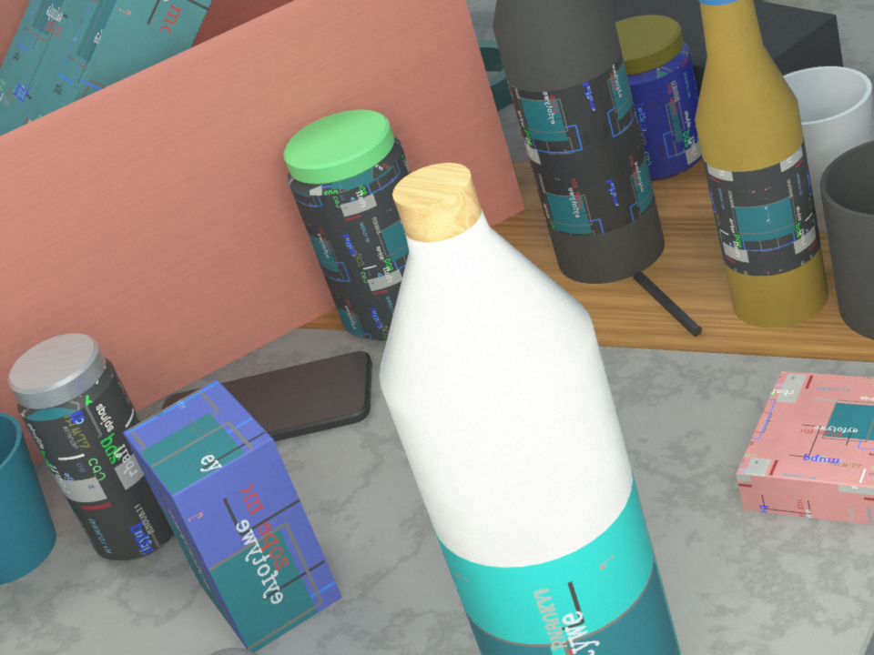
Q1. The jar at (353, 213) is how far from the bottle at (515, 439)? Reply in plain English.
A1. About 43.6 cm apart.

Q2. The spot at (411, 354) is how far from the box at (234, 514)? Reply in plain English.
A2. About 25.5 cm apart.

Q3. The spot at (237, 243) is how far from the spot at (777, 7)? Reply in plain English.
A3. About 45.4 cm apart.

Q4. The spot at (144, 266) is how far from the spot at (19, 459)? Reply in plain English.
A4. About 16.8 cm apart.

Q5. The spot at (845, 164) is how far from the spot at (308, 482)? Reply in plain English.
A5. About 38.2 cm apart.

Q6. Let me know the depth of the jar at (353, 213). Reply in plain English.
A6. 99.1 cm, roughly.

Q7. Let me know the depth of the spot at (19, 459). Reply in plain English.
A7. Somewhere near 92.7 cm.

